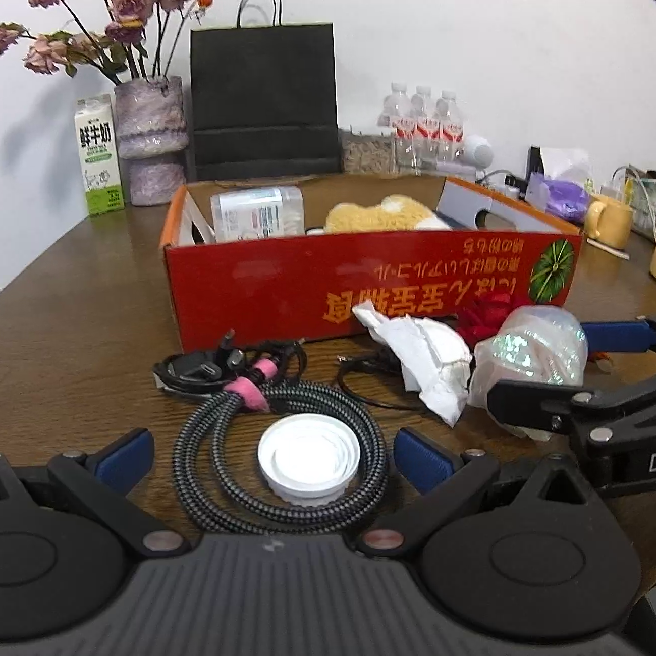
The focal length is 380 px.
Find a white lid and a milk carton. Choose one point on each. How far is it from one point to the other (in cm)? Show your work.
White lid: pixel (309, 457), depth ~ 14.5 cm
Milk carton: pixel (99, 157), depth ~ 59.1 cm
Difference in the image plane ~ 51.4 cm
Depth difference = 59.1 - 14.5 = 44.6 cm
Distance = sqrt(difference in the image plane**2 + depth difference**2) = sqrt(51.4**2 + 44.6**2) = 68.1 cm
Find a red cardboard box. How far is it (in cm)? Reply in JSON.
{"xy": [278, 293], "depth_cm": 21.3}
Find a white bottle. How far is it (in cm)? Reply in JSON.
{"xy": [258, 212], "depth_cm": 33.1}
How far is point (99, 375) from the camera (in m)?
0.223
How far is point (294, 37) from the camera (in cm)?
50.1
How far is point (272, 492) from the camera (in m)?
0.146
